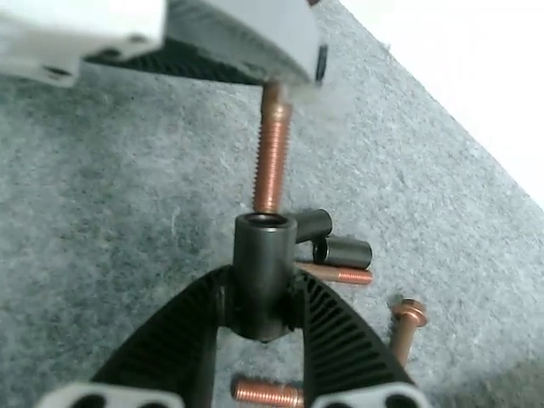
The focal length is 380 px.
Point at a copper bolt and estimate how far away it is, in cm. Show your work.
Pixel: (409, 310)
Edges: (408, 354), (410, 299)
Apparent size = √((410 − 408)² + (354 − 299)²) = 55 px
True size ≈ 3.1 cm
Depth = focal length × true size ÷ apparent size = 380 × 3.1 ÷ 55 = 21.4 cm
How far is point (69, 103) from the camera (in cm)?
21.3
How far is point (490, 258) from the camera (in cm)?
31.4
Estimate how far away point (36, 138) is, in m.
0.193
